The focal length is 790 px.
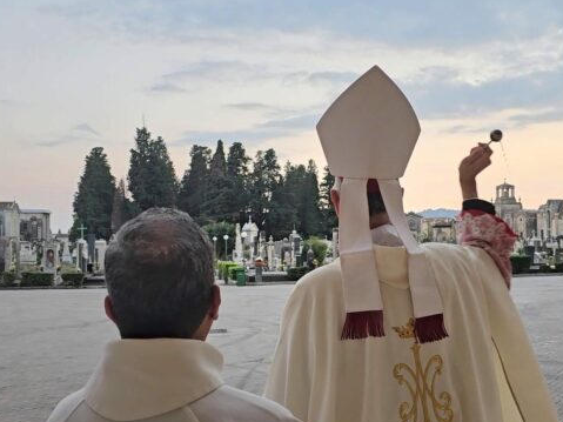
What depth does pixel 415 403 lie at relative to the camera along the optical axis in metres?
2.61

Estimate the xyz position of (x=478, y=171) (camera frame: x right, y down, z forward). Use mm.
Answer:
(776, -157, 3079)

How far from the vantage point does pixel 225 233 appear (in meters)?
61.9

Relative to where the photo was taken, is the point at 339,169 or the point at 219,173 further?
the point at 219,173

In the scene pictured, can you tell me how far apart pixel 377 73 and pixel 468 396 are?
1.17 m

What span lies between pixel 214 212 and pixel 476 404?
7462 cm

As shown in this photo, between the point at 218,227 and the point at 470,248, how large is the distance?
6014 cm

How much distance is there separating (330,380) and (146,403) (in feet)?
4.14

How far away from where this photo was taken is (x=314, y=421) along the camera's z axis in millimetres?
2598

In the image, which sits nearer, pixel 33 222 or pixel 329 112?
pixel 329 112

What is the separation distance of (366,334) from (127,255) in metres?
1.29

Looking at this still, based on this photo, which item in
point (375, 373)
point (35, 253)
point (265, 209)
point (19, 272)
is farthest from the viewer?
point (265, 209)

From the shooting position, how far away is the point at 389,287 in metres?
2.73

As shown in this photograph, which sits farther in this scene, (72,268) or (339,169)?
(72,268)

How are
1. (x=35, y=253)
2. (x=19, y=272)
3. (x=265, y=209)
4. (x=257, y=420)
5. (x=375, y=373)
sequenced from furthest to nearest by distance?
(x=265, y=209), (x=35, y=253), (x=19, y=272), (x=375, y=373), (x=257, y=420)

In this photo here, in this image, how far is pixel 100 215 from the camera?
7625 cm

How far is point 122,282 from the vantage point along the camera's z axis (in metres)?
1.51

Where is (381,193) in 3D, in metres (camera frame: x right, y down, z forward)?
(0.36, -0.06, 2.80)

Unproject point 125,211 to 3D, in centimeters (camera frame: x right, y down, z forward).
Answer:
(-1480, 0, 7529)

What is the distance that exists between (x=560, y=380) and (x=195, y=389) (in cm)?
898

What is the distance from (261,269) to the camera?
3562 centimetres

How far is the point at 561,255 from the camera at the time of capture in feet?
157

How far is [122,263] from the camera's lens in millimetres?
1528
